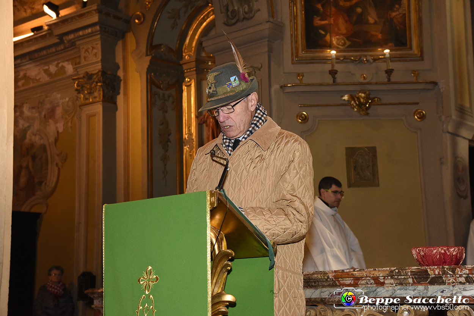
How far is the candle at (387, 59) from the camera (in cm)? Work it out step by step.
Edges: (386, 49), (388, 69)
Physical size ≈ 21.9 cm
Size in the image = √((388 − 386)² + (69 − 49)²) = 20 px
Focal length ≈ 530 px
Distance = focal length × physical size ÷ size in the image = 530 × 21.9 ÷ 20 = 580.4 cm
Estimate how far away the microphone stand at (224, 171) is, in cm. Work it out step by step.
Edges: (213, 149), (220, 190)
Physical size ≈ 15.6 cm
Size in the image = √((220 − 213)² + (190 − 149)²) = 42 px
Distance = focal length × physical size ÷ size in the image = 530 × 15.6 ÷ 42 = 196.9 cm
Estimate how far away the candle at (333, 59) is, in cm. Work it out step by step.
Edges: (333, 50), (333, 69)
Physical size ≈ 21.2 cm
Size in the image = 69 − 50 = 19 px
Distance = focal length × physical size ÷ size in the image = 530 × 21.2 ÷ 19 = 591.4 cm
